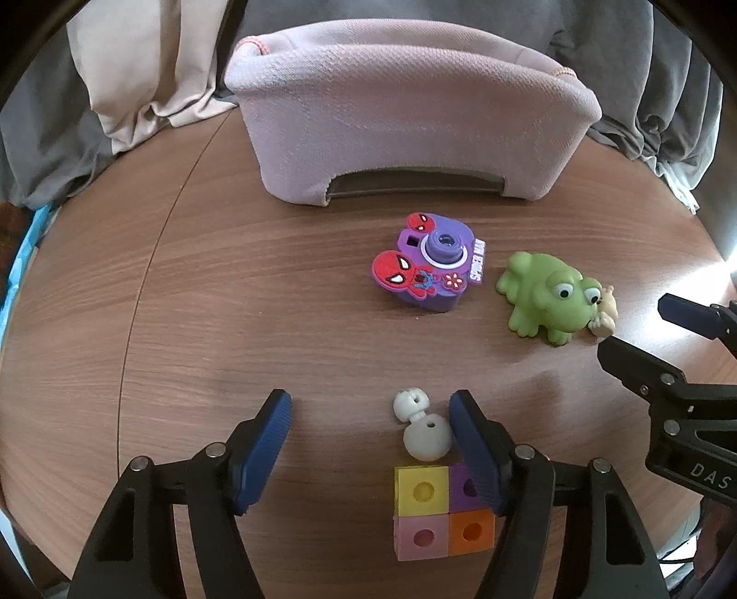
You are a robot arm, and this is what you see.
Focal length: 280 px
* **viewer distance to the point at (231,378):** 0.13m.
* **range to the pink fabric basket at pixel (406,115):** 0.12m.
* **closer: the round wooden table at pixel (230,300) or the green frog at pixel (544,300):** The green frog.
